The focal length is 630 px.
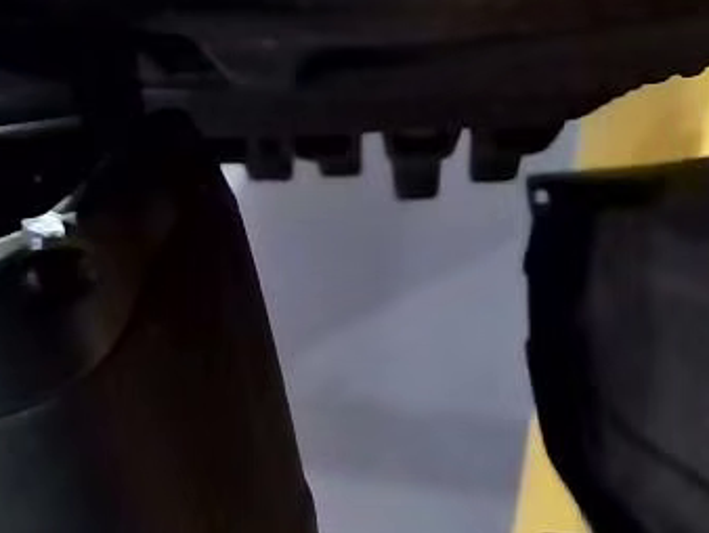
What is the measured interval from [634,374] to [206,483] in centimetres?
15.6

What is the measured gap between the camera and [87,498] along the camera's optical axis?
55 mm

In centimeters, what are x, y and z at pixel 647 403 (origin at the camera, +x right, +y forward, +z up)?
(8.3, 18.9, -3.9)

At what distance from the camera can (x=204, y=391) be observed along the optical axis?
0.07m

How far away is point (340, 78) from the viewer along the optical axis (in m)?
0.08

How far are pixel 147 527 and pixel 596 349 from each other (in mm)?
172

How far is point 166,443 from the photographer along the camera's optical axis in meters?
0.06

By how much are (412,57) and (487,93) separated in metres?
0.01

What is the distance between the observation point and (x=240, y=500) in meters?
0.08

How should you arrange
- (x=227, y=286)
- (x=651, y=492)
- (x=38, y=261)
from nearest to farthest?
1. (x=38, y=261)
2. (x=227, y=286)
3. (x=651, y=492)

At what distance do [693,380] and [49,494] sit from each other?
6.35 inches

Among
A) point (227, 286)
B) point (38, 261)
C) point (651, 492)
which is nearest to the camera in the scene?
point (38, 261)

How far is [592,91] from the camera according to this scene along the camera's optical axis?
0.272ft

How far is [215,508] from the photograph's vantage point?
7.1 cm

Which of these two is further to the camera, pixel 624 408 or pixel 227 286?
pixel 624 408

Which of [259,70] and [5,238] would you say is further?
[259,70]

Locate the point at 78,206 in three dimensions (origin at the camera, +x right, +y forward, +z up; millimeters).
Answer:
(-25, 55, 5)

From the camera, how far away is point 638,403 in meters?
0.19

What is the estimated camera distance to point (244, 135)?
0.309 feet

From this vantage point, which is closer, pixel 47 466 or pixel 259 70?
pixel 47 466

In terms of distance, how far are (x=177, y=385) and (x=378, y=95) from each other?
4.4cm

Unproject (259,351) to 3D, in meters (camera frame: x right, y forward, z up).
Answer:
(-0.012, 0.080, -0.011)
